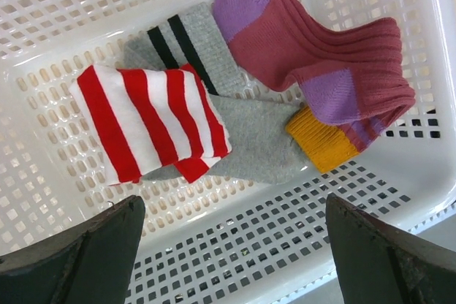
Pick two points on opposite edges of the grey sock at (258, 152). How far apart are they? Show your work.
True span ≈ 7.6 cm
Opposite edges: (255, 181), (264, 101)
Span in pixels = √((264 - 255)² + (181 - 101)²) = 81 px
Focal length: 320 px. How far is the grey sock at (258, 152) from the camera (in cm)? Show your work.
Distance = focal length × true span / span in pixels = 320 × 7.6 / 81 = 30.0 cm
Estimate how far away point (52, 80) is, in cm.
25.6
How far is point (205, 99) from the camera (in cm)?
25.4
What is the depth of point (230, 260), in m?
0.26
